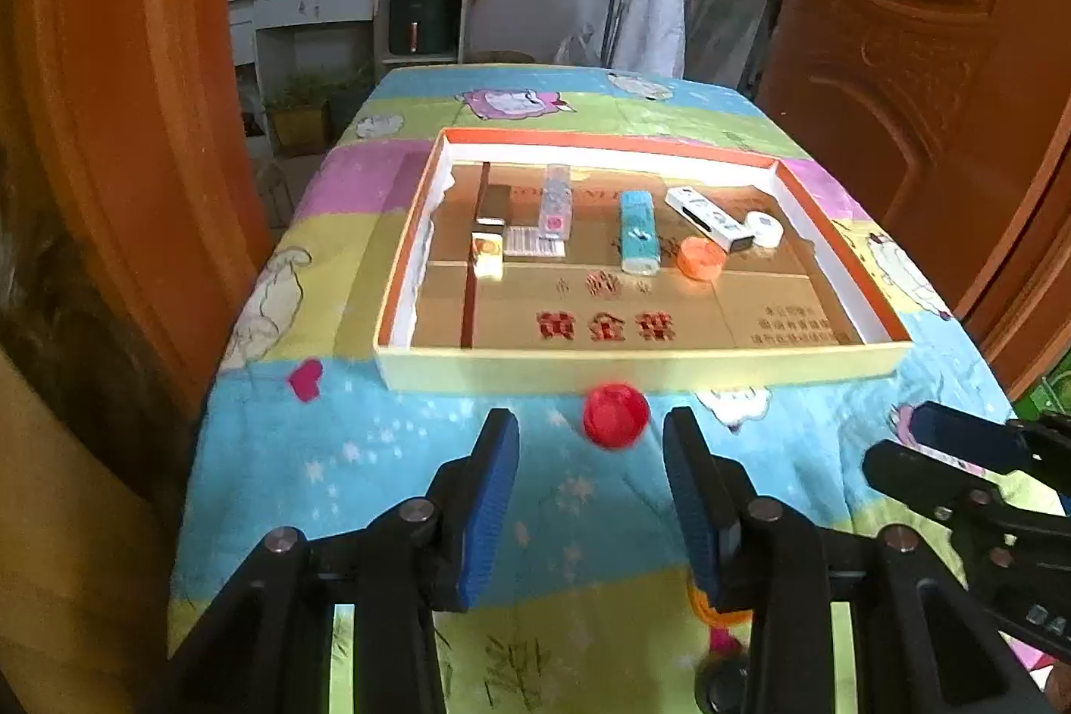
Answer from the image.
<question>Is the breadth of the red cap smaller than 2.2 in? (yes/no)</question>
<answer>Yes.</answer>
